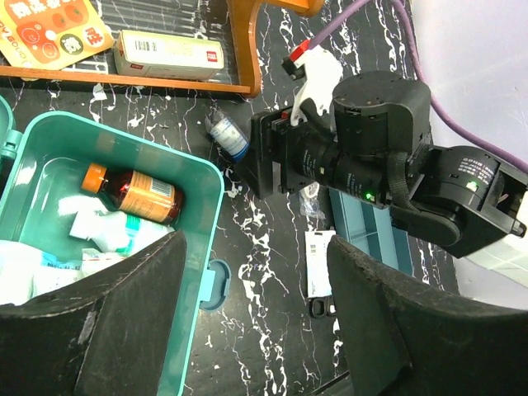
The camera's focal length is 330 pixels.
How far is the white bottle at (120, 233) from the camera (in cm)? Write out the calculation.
Physical size ≈ 3.9 cm
Edge pixels: (115, 252), (127, 214)
Size in the image = √((127 - 115)² + (252 - 214)²) = 40 px
Distance from the camera = focal length · physical size / size in the image = 330 · 3.9 / 40 = 32.2 cm
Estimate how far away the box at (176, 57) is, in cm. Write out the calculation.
Physical size ≈ 12.0 cm
Edge pixels: (114, 51), (222, 63)
Size in the image = √((222 - 114)² + (63 - 51)²) = 109 px
Distance from the camera = focal length · physical size / size in the image = 330 · 12.0 / 109 = 36.3 cm
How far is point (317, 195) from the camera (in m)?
0.515
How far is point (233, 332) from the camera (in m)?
0.424
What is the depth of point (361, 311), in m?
0.098
